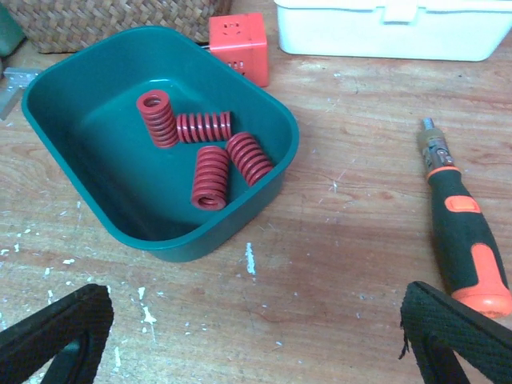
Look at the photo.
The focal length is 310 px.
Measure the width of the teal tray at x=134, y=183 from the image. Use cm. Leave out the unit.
16.3

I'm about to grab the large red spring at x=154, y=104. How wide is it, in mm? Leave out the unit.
27

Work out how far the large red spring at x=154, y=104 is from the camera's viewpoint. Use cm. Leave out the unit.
29.6

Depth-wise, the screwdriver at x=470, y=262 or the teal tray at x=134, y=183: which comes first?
screwdriver

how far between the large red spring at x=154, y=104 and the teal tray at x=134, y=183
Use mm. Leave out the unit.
78

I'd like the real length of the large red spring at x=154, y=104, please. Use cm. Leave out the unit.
5.6

